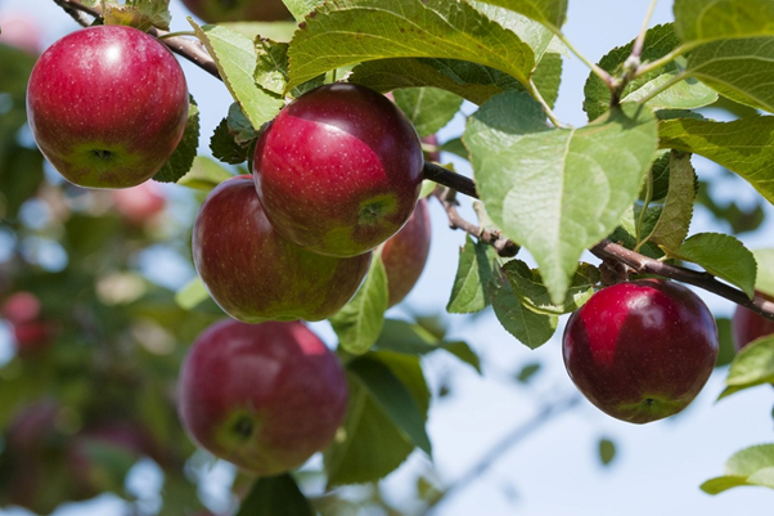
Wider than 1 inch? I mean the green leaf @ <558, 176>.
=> yes
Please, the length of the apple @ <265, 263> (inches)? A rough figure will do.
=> 3 inches
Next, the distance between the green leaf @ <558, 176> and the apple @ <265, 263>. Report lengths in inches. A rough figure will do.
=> 7 inches
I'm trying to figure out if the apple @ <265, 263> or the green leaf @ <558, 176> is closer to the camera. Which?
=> the green leaf
